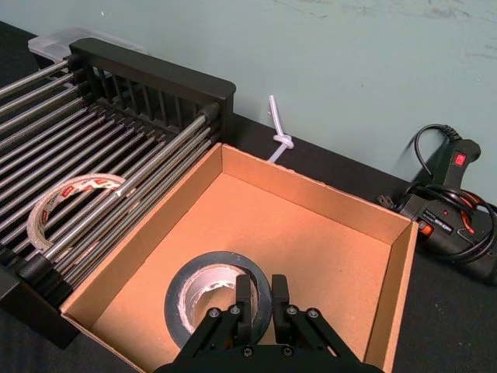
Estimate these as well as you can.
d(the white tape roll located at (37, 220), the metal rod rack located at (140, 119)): 166 millimetres.
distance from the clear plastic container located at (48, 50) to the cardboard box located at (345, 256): 473 millimetres.
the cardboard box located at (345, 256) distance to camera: 274 millimetres.
